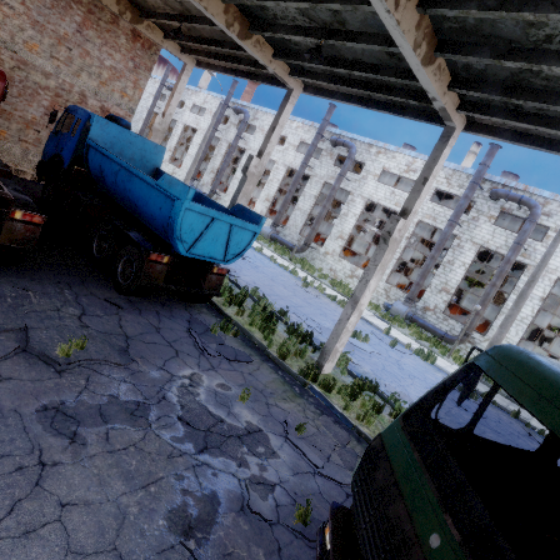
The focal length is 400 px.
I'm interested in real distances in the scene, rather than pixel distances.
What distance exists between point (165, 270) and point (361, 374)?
7302 mm

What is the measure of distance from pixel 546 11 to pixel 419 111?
579 cm

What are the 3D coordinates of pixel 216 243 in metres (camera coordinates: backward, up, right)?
(-10.23, 0.98, -1.65)

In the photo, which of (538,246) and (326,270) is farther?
(326,270)

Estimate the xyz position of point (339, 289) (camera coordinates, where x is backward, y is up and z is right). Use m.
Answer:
(-26.93, -0.53, 3.88)

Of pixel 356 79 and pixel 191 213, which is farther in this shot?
pixel 356 79

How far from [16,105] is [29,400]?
1415 centimetres

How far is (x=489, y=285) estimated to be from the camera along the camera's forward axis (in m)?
25.1

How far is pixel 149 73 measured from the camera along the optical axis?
17440 mm

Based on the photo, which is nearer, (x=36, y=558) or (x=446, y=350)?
(x=36, y=558)

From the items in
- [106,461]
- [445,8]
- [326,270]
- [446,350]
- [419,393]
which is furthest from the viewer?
[326,270]

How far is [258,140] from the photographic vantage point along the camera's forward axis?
39366 mm

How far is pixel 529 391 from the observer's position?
10.7 feet

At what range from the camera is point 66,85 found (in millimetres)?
15409

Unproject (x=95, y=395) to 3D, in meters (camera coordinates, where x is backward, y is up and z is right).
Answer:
(-6.18, -1.76, -2.85)

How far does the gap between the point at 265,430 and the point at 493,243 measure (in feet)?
78.2

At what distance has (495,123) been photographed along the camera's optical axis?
1018cm

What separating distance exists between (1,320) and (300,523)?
18.7 feet

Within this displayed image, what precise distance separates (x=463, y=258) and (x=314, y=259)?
37.6 ft

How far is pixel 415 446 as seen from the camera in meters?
3.73

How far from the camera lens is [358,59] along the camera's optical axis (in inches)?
412

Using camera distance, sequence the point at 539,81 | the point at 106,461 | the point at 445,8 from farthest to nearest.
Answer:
the point at 539,81 > the point at 445,8 > the point at 106,461

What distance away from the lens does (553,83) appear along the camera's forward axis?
7.67 meters
